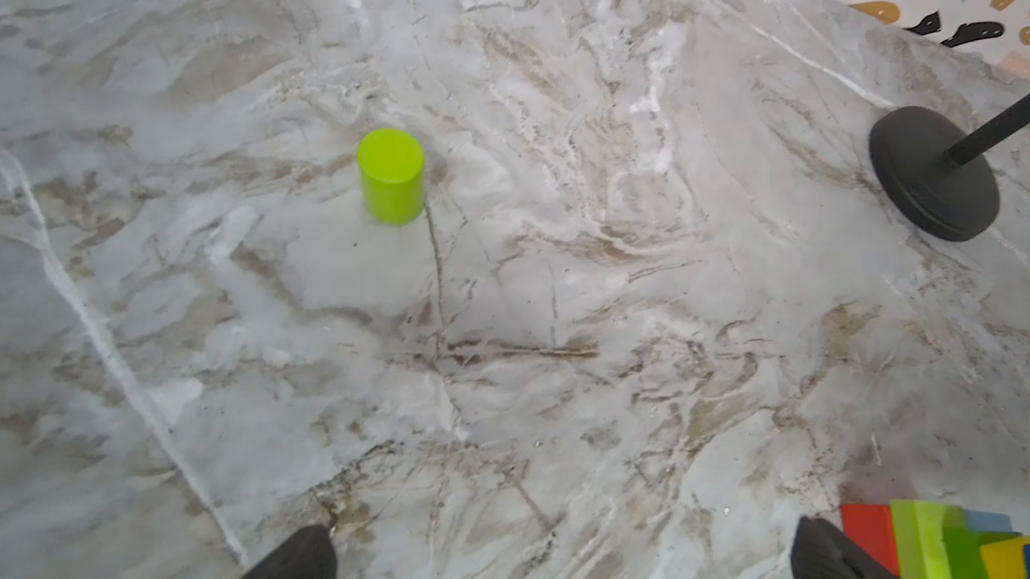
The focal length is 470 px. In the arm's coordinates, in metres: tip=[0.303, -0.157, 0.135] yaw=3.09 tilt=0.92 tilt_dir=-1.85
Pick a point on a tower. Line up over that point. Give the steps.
Tower: pixel (973, 576)
Spot straight below the gripper: (481, 536)
Gap right in the image ≈ 0.204 m
Gap up in the image ≈ -0.016 m
Image right, in the arm's axes = (cos(yaw), sin(yaw)) = (cos(3.09), sin(3.09)) = (-0.999, 0.052)
Image up, in the arm's axes = (-sin(yaw), cos(yaw)) = (-0.052, -0.999)
Move = gap right × image right + gap up × image up = 0.204 × (-0.999, 0.052) + (-0.016) × (-0.052, -0.999) = (-0.203, 0.027) m
Target = tip + move = (0.303, -0.157) + (-0.203, 0.027) = (0.100, -0.130) m
Length of the move = √((-0.203)² + 0.027²) = 0.205 m
Lined up before moving (within 0.02 m)? 0.205 ≥ 0.02, so no
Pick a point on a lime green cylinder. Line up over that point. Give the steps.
Lime green cylinder: pixel (390, 177)
Spot straight below the gripper: (481, 536)
Gap right in the image ≈ -0.056 m
Gap up in the image ≈ 0.139 m
Image right, in the arm's axes = (cos(yaw), sin(yaw)) = (cos(3.09), sin(3.09)) = (-0.999, 0.052)
Image up, in the arm's axes = (-sin(yaw), cos(yaw)) = (-0.052, -0.999)
Move = gap right × image right + gap up × image up = -0.056 × (-0.999, 0.052) + 0.139 × (-0.052, -0.999) = (0.049, -0.142) m
Target = tip + move = (0.303, -0.157) + (0.049, -0.142) = (0.352, -0.299) m
Length of the move = √(0.049² + (-0.142)²) = 0.150 m
Lined up before moving (within 0.02 m)? 0.150 ≥ 0.02, so no
